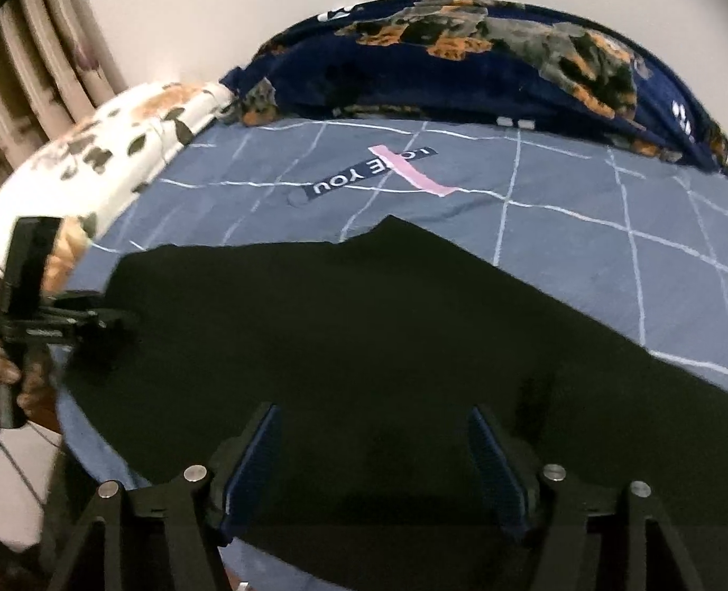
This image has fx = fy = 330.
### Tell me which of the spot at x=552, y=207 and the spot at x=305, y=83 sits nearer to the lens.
spot at x=552, y=207

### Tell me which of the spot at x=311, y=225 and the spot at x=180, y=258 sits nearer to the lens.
spot at x=180, y=258

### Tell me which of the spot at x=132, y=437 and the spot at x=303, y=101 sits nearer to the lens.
spot at x=132, y=437

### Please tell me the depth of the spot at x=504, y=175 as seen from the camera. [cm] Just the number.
28.5

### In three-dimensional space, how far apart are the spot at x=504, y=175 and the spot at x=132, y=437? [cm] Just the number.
39.3

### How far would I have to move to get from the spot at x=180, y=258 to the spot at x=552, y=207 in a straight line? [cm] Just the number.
33.0

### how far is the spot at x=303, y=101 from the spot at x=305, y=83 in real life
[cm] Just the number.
2.9

